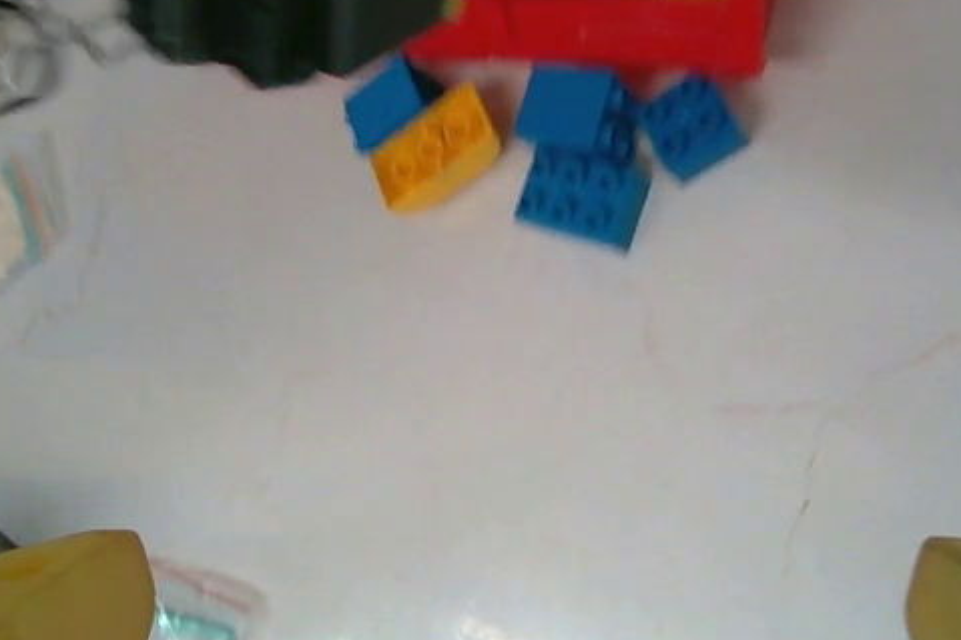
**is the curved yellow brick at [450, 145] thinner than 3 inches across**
yep

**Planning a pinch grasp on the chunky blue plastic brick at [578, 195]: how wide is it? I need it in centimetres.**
roughly 3.4 centimetres

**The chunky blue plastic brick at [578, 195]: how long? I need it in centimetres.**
roughly 5.0 centimetres

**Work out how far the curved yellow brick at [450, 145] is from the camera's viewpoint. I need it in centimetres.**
roughly 35.4 centimetres

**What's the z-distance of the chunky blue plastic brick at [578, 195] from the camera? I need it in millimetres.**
roughly 323 millimetres

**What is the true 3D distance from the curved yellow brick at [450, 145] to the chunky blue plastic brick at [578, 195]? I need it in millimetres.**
roughly 69 millimetres

